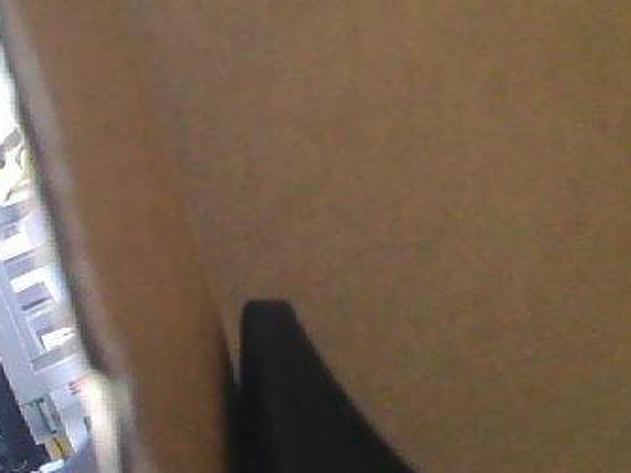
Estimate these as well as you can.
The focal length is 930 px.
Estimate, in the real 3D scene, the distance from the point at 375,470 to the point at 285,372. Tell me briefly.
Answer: Around 2 cm.
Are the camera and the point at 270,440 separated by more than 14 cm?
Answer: No.
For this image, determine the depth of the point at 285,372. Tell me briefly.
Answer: Depth: 10 cm.
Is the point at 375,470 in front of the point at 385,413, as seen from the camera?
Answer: Yes.
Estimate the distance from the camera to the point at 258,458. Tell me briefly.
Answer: Maybe 9 cm.
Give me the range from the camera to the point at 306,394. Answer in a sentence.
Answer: I'd say 9 cm.
